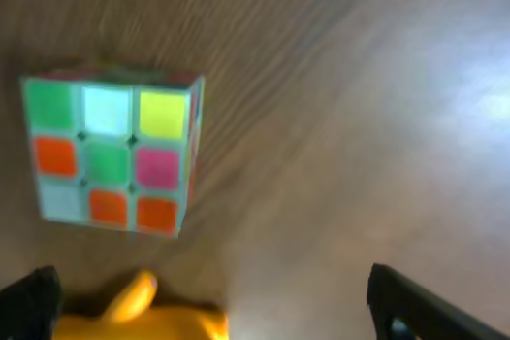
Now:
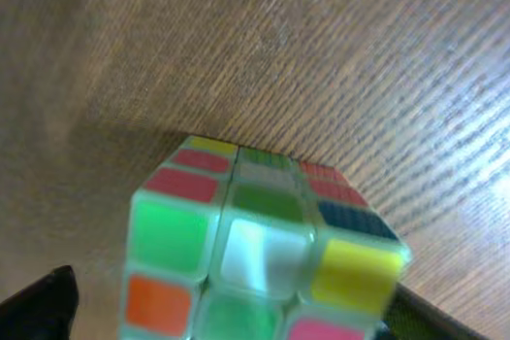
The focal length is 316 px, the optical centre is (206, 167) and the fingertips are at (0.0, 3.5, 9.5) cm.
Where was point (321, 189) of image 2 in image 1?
[166, 77]
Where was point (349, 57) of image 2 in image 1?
out of view
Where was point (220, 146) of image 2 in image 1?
[110, 67]
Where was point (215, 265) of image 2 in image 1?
[83, 120]
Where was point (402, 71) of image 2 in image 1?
out of view
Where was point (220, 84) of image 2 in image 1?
[104, 21]
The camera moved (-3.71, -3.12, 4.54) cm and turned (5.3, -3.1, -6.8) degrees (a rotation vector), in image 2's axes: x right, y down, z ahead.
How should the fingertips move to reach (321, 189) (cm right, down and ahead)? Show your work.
Same point in image 1: (166, 77)
Lens distortion: small
Without the rotation = (166, 77) rotated by (-5.3, 3.1, 6.8) degrees = (193, 105)
Parallax in x = 193 − 321 = -128 px
Pixels from centre = 193 − 206 = -13 px
Depth = (focal length × move right − pixels from centre × move ahead) / parallax = (316 × (-3.71) − (-13) × 4.54) / (-128) = (-1172.36 − (-59.02)) / (-128) = -1113.34 / (-128) = 8.7 cm
Right of the camera = (x − centre x) × depth / focal length = (321 − 206) × 8.7 / 316 = 3.2 cm
Down from the camera = (y − centre y) × depth / focal length = (189 − 167) × 8.7 / 316 = 0.6 cm
Offset = (right, down, depth) − fingertips = (3.2, 0.6, 8.7) − (0.0, 3.5, 9.5) = (3.2, -2.9, -0.8) cm
Between the fingers? no
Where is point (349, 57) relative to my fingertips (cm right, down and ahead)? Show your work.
Same point in image 1: out of view, so can't triangulate
Depth ≈ 10.3 cm
Right of the camera = (x − centre x) × depth / focal length = (349 − 206) × 10.3 / 316 = 4.7 cm
Down from the camera = (y − centre y) × depth / focal length = (57 − 167) × 10.3 / 316 = -3.6 cm
Offset = (right, down, depth) − fingertips = (4.7, -3.6, 10.3) − (0.0, 3.5, 9.5) = (4.7, -7.1, 0.8) cm
Between the fingers? no
